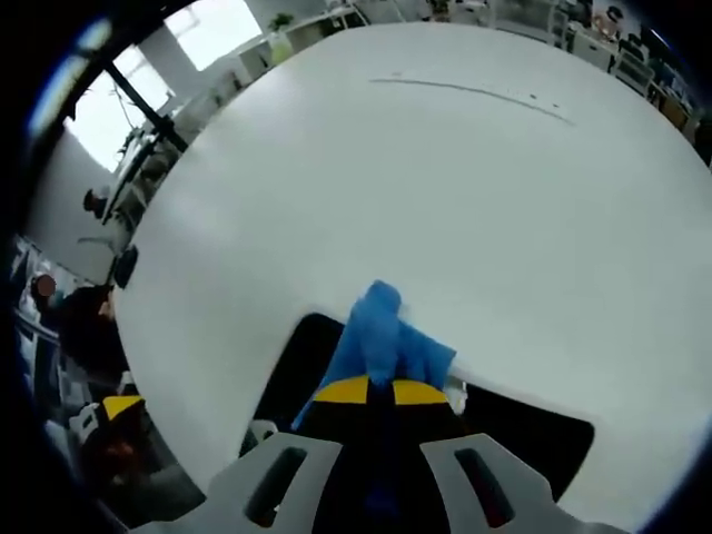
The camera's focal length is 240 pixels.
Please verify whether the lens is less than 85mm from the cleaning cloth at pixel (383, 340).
nope

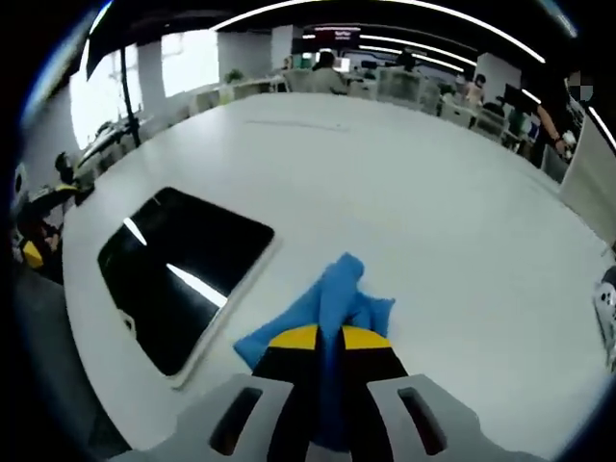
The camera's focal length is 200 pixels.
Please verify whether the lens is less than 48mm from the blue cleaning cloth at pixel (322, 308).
nope

